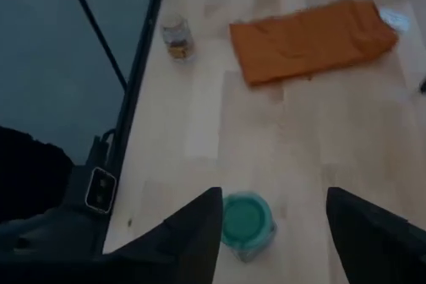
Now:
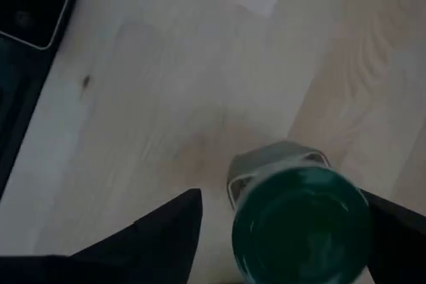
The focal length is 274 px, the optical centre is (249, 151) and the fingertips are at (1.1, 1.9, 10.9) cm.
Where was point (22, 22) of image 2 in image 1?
[99, 200]
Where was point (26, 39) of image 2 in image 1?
[101, 208]
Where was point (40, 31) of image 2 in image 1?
[106, 203]
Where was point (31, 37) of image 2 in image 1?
[103, 206]
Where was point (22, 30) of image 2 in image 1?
[99, 204]
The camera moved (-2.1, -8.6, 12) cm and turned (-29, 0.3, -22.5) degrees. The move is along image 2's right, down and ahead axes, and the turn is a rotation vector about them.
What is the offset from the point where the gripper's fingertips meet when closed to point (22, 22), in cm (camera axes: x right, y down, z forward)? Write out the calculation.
Same point in image 1: (99, 200)
Lens distortion: small
Corrected for the turn = (99, 200) rotated by (29, -0.3, 22.5) degrees = (103, -9)
Parallax in x = 103 - 22 = 81 px
Pixels from centre = 103 - 249 = -146 px
Depth = (focal length × move right - pixels from centre × move ahead) / parallax = (274 × (-2.1) - (-146) × 12) / 81 = (-575.4 - (-1752)) / 81 = 1176.6 / 81 = 14.5 cm
Right of the camera = (x - centre x) × depth / focal length = (22 - 249) × 14.5 / 274 = -12.0 cm
Down from the camera = (y - centre y) × depth / focal length = (22 - 151) × 14.5 / 274 = -6.8 cm
Offset = (right, down, depth) - fingertips = (-12.0, -6.8, 14.5) - (1.1, 1.9, 10.9) = (-13.1, -8.7, 3.6) cm
Between the fingers? no
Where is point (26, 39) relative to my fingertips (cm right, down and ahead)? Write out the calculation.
Same point in image 1: (101, 208)
Lens distortion: small
Corrected for the turn = (101, 208) rotated by (29, -0.3, 22.5) degrees = (104, 1)
Parallax in x = 104 - 26 = 78 px
Pixels from centre = 104 - 249 = -145 px
Depth = (focal length × move right - pixels from centre × move ahead) / parallax = (274 × (-2.1) - (-145) × 12) / 78 = (-575.4 - (-1740)) / 78 = 1164.6 / 78 = 14.9 cm
Right of the camera ≈ -12.3 cm
Down from the camera ≈ -6.2 cm
Offset = (right, down, depth) - fingertips = (-12.3, -6.2, 14.9) - (1.1, 1.9, 10.9) = (-13.4, -8.1, 4.0) cm
Between the fingers? no
